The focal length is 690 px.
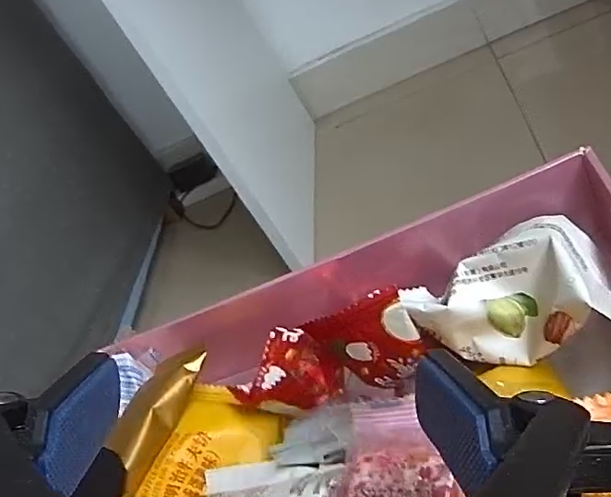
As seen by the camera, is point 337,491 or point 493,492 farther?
point 337,491

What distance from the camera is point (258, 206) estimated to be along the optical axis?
0.805m

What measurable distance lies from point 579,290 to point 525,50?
91.2 cm

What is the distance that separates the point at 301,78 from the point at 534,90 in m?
0.394

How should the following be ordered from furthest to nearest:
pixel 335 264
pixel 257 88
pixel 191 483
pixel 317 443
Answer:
1. pixel 257 88
2. pixel 335 264
3. pixel 191 483
4. pixel 317 443

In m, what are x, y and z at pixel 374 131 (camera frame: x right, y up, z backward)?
(0.108, 0.181, -1.061)

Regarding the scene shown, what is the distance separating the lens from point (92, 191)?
0.928 metres

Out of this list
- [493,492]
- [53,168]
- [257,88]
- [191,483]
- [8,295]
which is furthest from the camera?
[257,88]

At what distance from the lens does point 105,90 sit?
3.535 ft

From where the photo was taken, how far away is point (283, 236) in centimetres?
83.9

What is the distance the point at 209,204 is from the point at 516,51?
0.554 metres

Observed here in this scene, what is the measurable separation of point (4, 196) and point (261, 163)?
320 mm

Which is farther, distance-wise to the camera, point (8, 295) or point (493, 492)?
point (8, 295)

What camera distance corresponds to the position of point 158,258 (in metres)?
1.046

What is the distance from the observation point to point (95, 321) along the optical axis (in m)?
0.843

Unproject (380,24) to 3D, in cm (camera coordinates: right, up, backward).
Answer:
(12.4, 36.0, -106.9)

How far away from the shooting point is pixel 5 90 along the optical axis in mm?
808

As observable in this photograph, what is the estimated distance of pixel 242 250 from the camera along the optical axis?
995 mm

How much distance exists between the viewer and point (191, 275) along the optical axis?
0.986 meters

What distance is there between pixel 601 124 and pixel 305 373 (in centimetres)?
70.8

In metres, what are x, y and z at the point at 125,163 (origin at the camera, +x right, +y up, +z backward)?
(-0.278, 0.129, -1.034)

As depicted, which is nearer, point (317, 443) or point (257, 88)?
point (317, 443)

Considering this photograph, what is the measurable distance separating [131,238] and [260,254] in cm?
19.2
